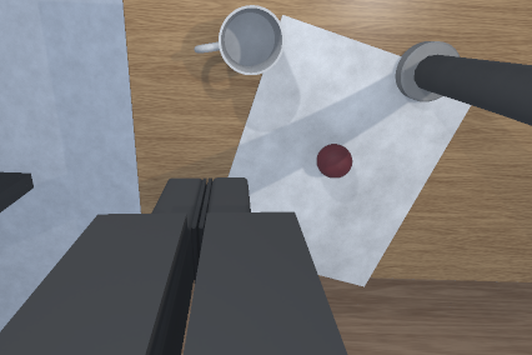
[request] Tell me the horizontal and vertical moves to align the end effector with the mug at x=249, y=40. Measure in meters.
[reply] right by 0.032, up by 0.067
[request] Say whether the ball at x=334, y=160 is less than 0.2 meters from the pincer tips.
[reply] No.
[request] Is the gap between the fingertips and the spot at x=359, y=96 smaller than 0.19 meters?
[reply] No.
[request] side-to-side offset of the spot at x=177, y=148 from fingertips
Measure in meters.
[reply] left by 0.088
